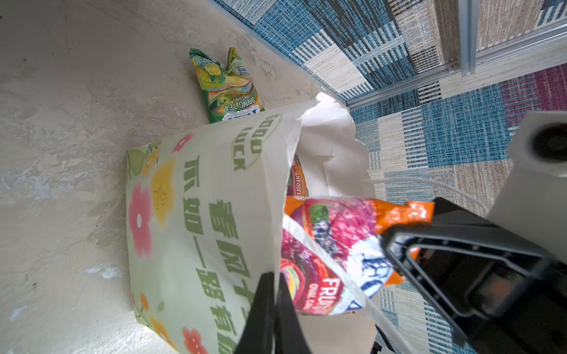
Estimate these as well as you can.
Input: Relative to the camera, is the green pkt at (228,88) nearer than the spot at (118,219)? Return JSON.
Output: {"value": false}
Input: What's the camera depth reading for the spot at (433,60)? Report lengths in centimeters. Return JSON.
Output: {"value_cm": 64.6}
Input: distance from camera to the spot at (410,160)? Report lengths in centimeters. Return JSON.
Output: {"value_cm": 72.9}
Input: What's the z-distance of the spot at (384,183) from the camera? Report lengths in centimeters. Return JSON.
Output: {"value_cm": 78.7}
